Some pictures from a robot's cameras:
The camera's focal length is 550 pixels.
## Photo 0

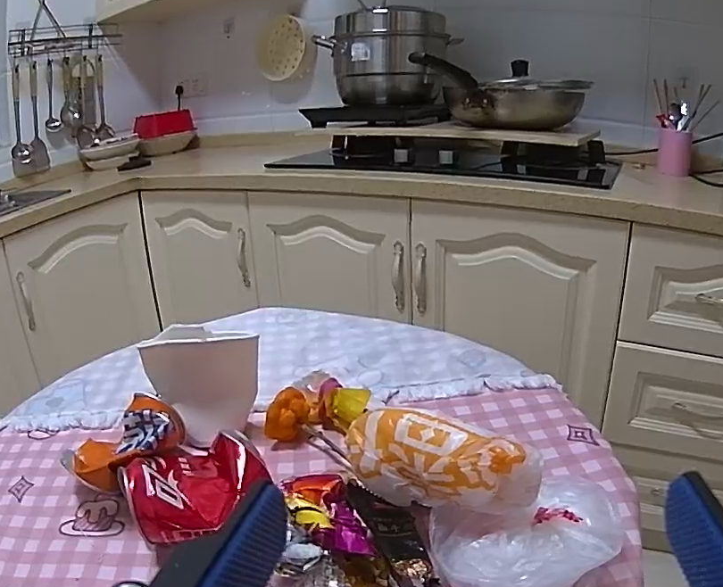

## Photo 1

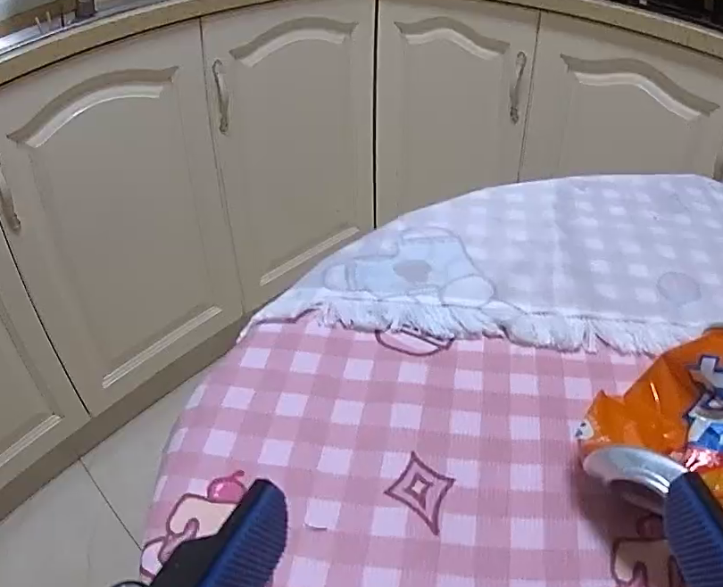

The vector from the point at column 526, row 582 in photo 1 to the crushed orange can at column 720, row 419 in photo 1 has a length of 0.095 metres.
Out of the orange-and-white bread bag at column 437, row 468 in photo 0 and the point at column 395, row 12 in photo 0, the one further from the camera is the point at column 395, row 12 in photo 0.
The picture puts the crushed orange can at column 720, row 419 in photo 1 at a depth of 0.167 metres.
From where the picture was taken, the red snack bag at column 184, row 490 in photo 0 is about 0.328 metres away.
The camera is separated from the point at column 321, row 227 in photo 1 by 1.300 metres.
